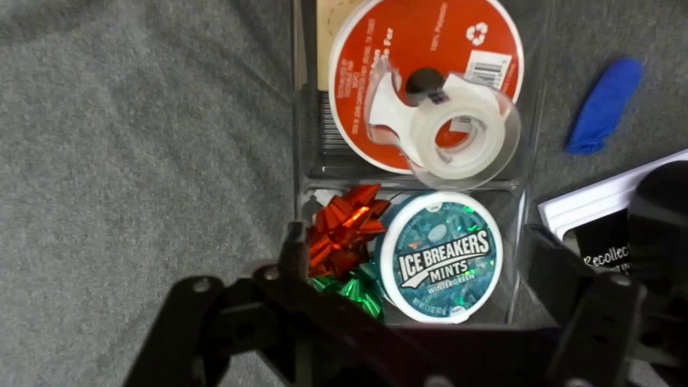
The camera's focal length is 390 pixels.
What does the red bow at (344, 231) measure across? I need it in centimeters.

3.4 centimeters wide.

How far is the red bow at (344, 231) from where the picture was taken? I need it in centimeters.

Estimated at 22.3 centimeters.

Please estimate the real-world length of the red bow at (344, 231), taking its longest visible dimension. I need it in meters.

0.065 meters end to end.

